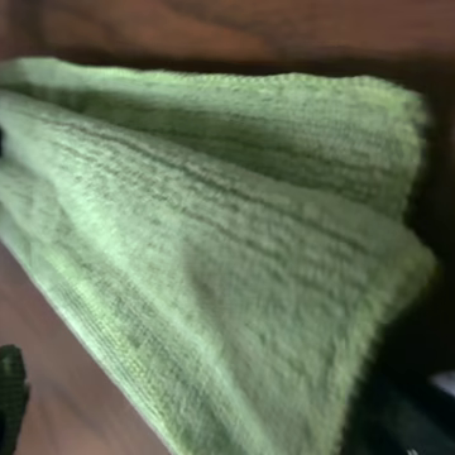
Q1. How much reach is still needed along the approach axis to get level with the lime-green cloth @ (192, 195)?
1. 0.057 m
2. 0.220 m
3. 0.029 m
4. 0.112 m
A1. 3. 0.029 m

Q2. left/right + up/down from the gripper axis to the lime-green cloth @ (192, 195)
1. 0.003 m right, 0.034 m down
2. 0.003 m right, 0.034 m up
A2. 2. 0.003 m right, 0.034 m up

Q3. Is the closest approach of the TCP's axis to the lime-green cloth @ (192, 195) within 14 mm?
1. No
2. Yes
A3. 1. No

